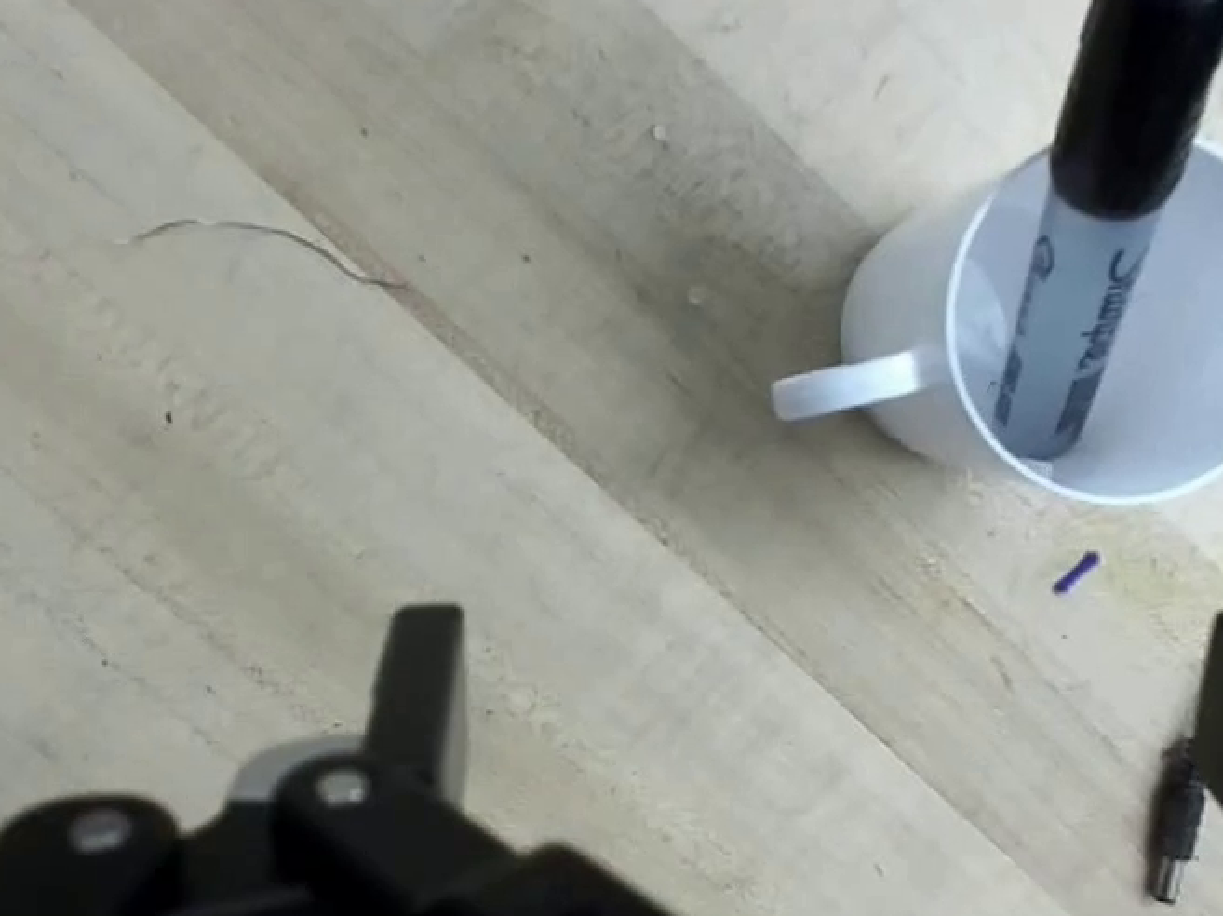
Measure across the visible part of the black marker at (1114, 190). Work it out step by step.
True size: about 2.0 cm
Endpoints: (1050, 169), (1162, 206)
Size in pixels = sqrt((1162 - 1050)^2 + (206 - 169)^2) = 118 px
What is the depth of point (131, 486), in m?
0.326
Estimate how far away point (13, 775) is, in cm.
33.0
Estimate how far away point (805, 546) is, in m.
0.345
